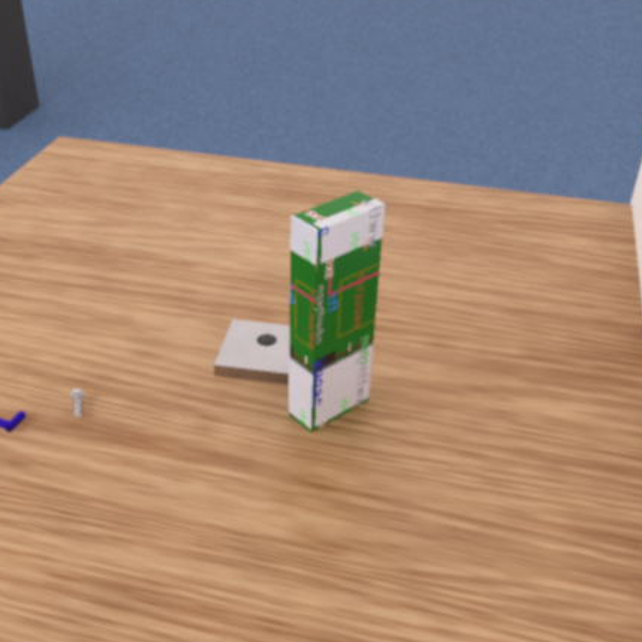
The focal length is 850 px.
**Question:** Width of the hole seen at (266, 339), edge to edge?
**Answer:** About 0.7in.

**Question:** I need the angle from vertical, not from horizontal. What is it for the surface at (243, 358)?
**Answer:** About 90°.

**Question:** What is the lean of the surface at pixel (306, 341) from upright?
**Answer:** About 0°.

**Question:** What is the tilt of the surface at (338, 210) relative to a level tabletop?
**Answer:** About 0°.

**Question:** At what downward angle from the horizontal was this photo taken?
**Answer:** About 35°.

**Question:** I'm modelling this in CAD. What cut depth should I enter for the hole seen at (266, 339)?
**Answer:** About 0.4in.

